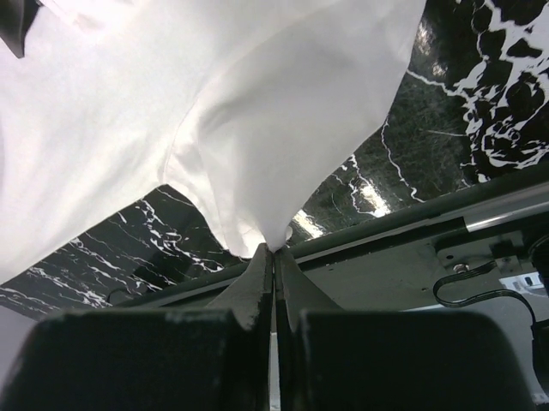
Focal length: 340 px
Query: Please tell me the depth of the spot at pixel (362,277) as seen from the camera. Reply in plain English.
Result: The distance between the lens and the spot at pixel (362,277) is 37.0 cm.
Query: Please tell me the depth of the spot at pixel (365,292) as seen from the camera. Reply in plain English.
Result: The distance between the lens and the spot at pixel (365,292) is 39.1 cm.
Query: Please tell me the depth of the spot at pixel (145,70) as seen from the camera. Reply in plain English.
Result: The distance between the lens and the spot at pixel (145,70) is 22.4 cm.
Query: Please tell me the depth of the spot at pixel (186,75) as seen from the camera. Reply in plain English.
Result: The distance between the lens and the spot at pixel (186,75) is 22.2 cm.
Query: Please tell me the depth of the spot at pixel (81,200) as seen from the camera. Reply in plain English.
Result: The distance between the lens and the spot at pixel (81,200) is 32.8 cm.
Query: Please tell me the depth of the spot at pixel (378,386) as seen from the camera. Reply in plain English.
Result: The distance between the lens and the spot at pixel (378,386) is 3.0 cm.
